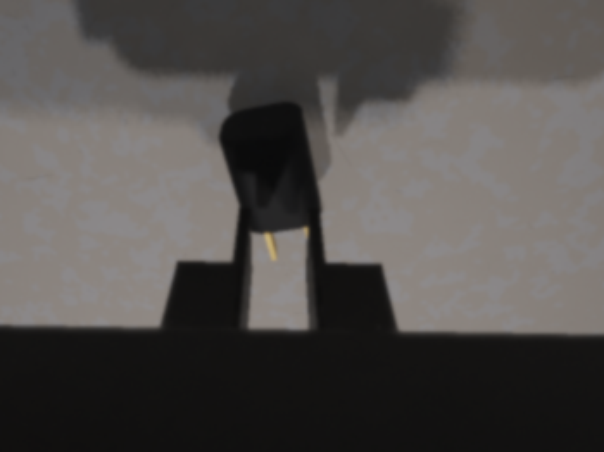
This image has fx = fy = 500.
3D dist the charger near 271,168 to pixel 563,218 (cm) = 10.3
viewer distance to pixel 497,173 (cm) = 16.2
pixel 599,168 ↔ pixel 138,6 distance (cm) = 14.6
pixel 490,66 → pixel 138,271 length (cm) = 13.8
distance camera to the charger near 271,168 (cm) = 13.5
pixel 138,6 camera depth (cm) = 12.7
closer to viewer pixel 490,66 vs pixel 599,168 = pixel 490,66
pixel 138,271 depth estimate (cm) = 18.7
